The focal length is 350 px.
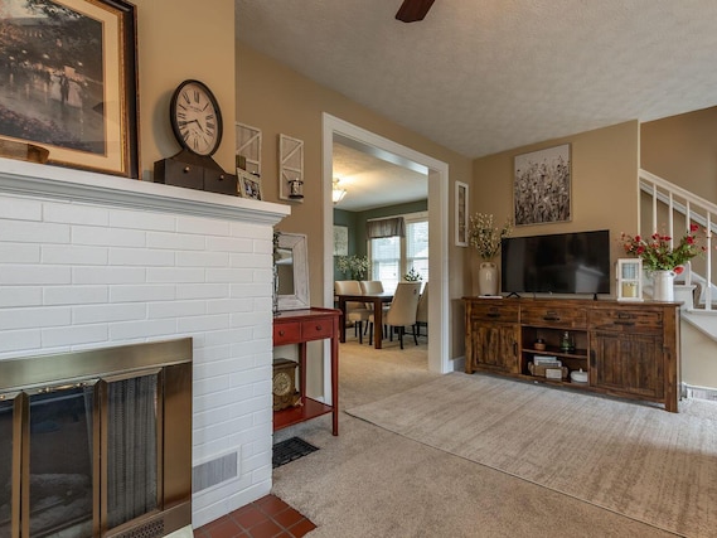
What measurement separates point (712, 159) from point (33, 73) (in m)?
5.48

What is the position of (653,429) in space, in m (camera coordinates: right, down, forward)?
(2.02, 1.09, 2.26)

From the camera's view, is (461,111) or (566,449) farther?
(461,111)

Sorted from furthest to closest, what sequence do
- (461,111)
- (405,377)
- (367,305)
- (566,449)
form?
(367,305) → (405,377) → (461,111) → (566,449)

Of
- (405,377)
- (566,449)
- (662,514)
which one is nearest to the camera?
(662,514)

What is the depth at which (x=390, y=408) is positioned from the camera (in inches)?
108

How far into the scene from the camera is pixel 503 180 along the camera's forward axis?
157 inches

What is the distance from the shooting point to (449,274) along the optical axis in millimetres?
3919

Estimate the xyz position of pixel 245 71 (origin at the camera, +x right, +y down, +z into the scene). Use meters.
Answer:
(-0.73, -1.28, 2.28)

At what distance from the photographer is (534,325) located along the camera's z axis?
10.7 ft

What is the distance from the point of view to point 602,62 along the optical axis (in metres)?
2.29

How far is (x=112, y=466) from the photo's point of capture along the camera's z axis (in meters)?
1.25

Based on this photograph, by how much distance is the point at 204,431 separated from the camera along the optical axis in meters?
1.49

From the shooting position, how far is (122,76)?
1.38 m

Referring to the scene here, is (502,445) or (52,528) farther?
(502,445)

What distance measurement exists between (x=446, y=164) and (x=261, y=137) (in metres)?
2.32

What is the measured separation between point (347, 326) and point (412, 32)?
15.7 feet

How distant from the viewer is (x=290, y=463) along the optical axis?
193 centimetres

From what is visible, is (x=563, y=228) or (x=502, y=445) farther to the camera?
(x=563, y=228)

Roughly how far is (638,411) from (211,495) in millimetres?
3009

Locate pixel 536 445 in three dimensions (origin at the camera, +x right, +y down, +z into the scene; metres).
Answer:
(1.10, 1.09, 2.07)

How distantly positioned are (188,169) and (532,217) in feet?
11.3

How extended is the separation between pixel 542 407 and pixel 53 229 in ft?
10.4
